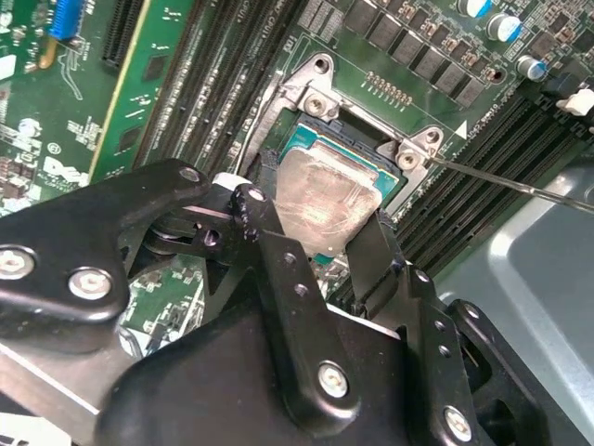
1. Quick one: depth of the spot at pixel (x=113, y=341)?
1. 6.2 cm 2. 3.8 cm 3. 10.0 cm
1
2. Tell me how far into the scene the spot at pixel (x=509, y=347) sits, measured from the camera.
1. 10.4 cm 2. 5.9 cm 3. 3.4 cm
1
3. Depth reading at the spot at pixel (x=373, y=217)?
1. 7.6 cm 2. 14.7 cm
2
